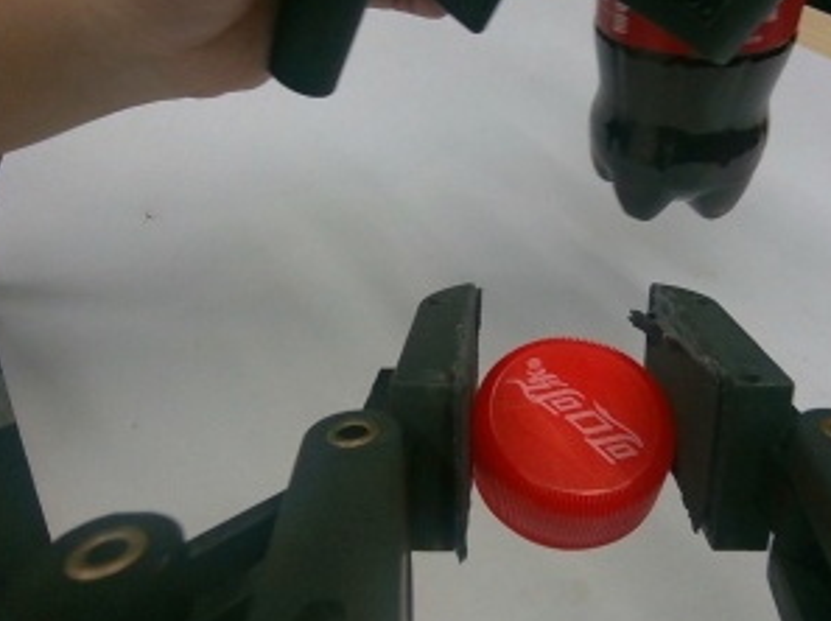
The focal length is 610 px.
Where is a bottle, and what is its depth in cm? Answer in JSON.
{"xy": [681, 107], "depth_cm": 18.6}
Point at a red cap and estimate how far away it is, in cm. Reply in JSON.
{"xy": [572, 420], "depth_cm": 8.5}
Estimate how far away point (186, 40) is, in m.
0.173
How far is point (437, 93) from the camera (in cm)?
38.8
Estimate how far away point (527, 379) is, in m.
0.090
